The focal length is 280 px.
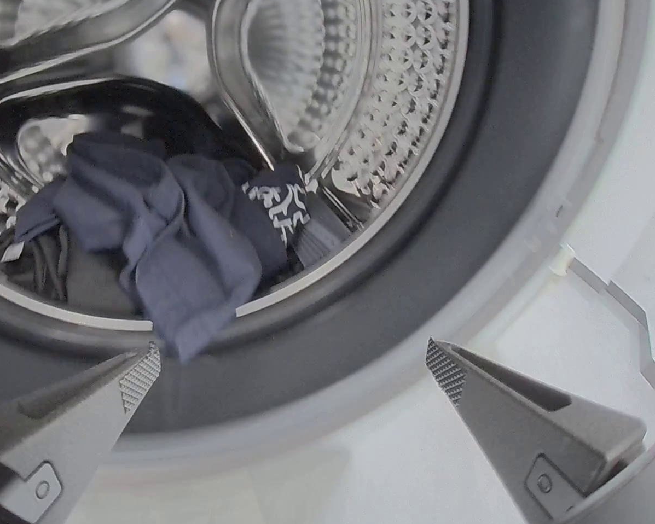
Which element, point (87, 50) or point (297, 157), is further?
point (297, 157)

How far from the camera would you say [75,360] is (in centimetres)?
11.8

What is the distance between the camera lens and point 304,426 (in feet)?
0.647

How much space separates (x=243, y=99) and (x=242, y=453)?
333mm

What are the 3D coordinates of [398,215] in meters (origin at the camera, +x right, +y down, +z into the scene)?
(0.043, -0.027, 0.171)

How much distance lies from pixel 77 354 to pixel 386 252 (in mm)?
188

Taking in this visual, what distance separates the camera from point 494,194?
124mm

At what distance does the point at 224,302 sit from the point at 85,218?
4.46 inches

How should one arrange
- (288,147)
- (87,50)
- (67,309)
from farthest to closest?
(288,147) > (87,50) > (67,309)

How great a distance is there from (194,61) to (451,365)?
1.013 ft

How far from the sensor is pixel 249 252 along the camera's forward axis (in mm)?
191

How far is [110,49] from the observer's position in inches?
6.66

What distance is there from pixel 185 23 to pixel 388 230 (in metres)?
0.262

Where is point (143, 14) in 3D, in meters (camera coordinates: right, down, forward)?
(-0.163, -0.220, 0.160)

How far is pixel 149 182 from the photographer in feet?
0.519

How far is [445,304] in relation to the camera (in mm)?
145

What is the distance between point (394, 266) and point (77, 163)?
0.763ft

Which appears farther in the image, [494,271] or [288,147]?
[288,147]

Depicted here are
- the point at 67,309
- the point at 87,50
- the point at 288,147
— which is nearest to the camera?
the point at 67,309

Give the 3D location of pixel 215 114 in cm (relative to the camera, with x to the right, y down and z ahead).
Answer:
(-11.9, -15.7, 26.1)

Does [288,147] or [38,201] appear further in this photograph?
[288,147]

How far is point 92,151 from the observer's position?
0.153 m

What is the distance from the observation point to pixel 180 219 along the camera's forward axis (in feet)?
0.550
